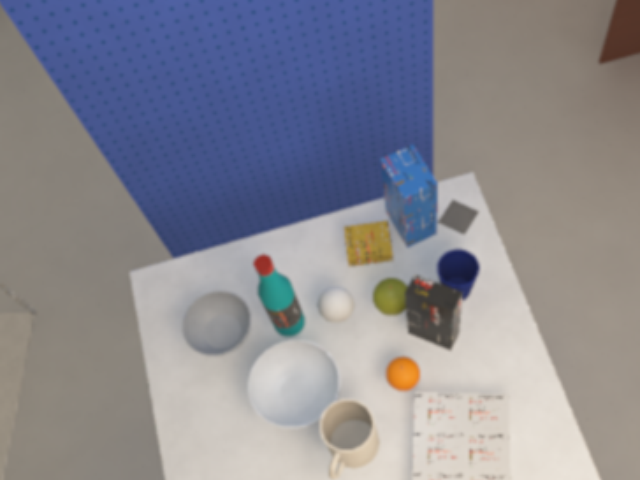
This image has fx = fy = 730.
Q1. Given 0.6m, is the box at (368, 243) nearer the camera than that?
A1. no

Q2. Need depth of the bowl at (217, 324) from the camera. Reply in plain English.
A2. 1.37m, roughly.

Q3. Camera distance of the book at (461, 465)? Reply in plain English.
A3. 1.15m.

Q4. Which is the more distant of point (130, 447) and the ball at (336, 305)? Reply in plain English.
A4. Point (130, 447), it's more distant.

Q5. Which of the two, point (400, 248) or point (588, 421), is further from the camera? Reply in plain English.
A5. That would be point (588, 421).

